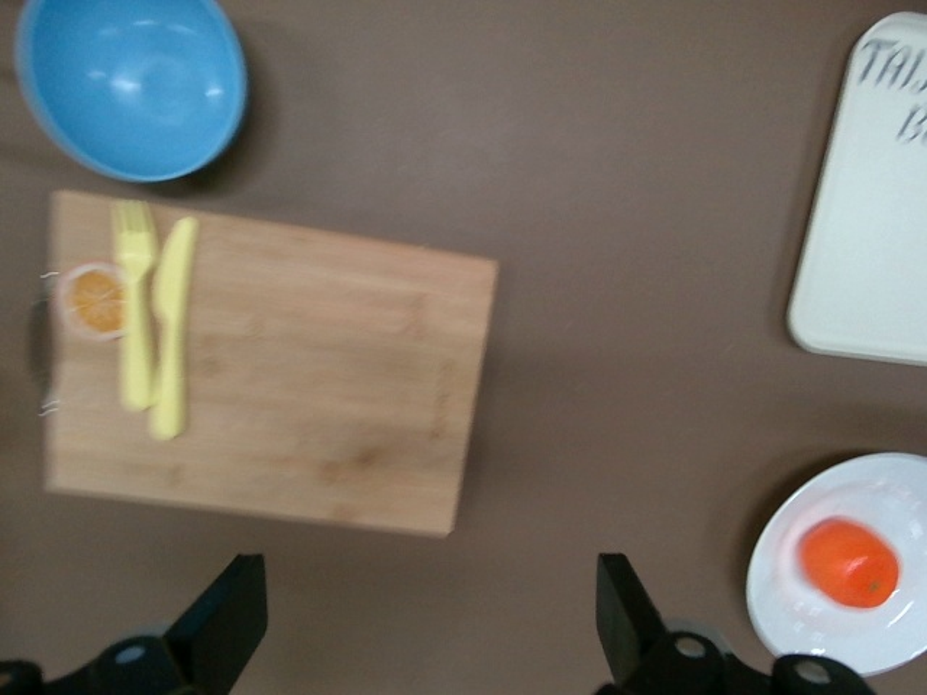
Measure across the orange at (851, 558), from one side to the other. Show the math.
Actual span ≈ 6.9 cm
Opposite edges: (825, 593), (872, 531)
Apparent span = √((872 - 825)² + (593 - 531)²) = 78 px
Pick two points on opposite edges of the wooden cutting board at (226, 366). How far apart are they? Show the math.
Actual span ≈ 33.2 cm
Opposite edges: (54, 340), (472, 404)
Apparent span = √((472 - 54)² + (404 - 340)²) = 423 px
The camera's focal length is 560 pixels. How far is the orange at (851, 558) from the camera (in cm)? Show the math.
Distance = focal length · actual span / apparent span = 560 · 6.9 / 78 = 49.5 cm
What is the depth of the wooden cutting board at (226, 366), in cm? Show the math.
Distance = focal length · actual span / apparent span = 560 · 33.2 / 423 = 44.0 cm
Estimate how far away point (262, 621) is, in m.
0.149
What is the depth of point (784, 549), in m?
0.516
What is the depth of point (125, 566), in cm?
48.0
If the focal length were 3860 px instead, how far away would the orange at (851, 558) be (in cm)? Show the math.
Distance = focal length · actual span / apparent span = 3860 · 6.9 / 78 = 341.5 cm
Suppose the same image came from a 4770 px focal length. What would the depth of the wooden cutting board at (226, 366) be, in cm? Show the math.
Distance = focal length · actual span / apparent span = 4770 · 33.2 / 423 = 374.4 cm
